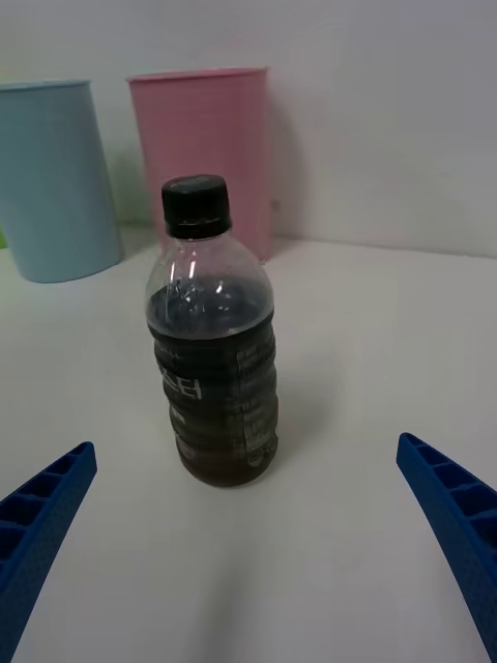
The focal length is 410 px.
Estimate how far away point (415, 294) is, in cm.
45.3
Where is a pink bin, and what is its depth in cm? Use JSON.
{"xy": [225, 122], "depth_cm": 42.0}
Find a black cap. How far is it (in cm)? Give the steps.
Location: (196, 205)
Edges: (163, 212), (228, 202)
Size in pixels = √((228 - 163)² + (212 - 202)²) = 66 px
True size ≈ 3.0 cm
Depth = focal length · true size / size in pixels = 410 · 3.0 / 66 = 18.6 cm
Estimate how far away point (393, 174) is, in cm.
51.5
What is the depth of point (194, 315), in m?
0.19
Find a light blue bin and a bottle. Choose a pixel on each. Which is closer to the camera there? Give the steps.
Light blue bin: pixel (56, 205), depth ≈ 48.3 cm
Bottle: pixel (209, 314), depth ≈ 19.3 cm
Depths: 19.3 < 48.3
Closer: bottle
